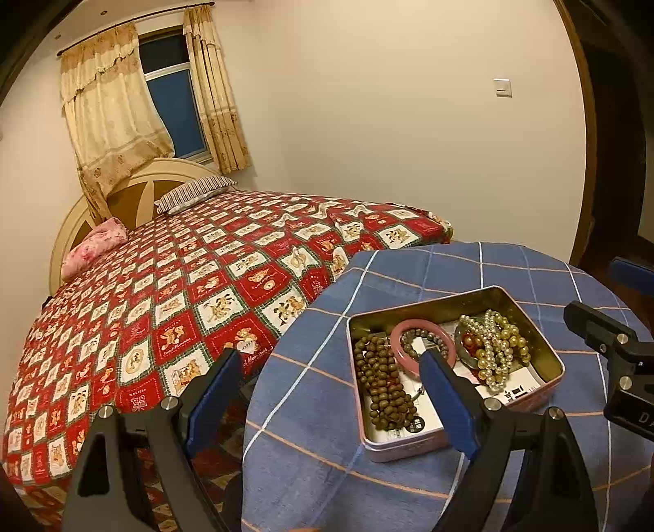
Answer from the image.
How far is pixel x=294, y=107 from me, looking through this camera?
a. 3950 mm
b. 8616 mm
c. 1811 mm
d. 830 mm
c.
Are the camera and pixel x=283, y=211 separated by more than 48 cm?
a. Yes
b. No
a.
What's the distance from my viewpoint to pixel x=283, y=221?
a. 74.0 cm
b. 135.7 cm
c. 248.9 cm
a.
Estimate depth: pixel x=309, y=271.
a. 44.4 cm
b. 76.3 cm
a.
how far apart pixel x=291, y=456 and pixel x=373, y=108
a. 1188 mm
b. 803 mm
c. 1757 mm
c.
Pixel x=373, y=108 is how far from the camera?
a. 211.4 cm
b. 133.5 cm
b.
